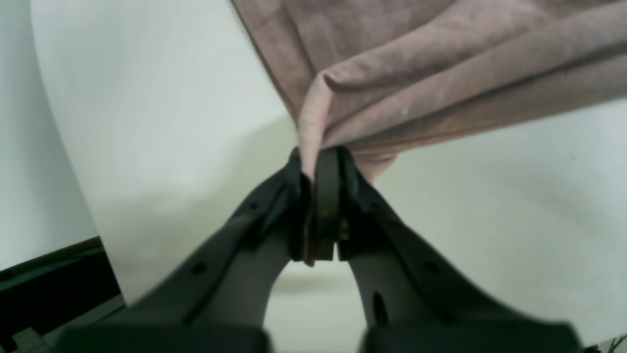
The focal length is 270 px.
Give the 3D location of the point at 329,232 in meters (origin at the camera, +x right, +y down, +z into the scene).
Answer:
(0.004, 0.019, 0.093)

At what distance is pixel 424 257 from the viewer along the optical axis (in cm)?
6.5

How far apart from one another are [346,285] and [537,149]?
0.142 metres

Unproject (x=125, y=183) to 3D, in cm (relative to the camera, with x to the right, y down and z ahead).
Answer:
(-18.4, 0.4, 25.2)

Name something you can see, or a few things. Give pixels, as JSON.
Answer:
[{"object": "T-shirt", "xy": [416, 63]}]

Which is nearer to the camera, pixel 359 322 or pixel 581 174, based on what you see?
pixel 581 174

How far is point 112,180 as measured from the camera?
0.848ft

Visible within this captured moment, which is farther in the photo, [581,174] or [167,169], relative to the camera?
[167,169]

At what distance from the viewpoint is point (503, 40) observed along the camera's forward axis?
12.7 centimetres

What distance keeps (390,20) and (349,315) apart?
0.647ft

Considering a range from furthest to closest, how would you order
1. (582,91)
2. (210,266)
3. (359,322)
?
(359,322) > (582,91) > (210,266)

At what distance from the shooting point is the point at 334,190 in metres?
0.090

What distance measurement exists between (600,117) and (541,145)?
0.085ft

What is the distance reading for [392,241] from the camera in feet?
0.228

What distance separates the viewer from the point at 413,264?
6.3cm

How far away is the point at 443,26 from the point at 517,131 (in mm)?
65

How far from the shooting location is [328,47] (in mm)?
159

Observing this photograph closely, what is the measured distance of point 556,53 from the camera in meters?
0.121
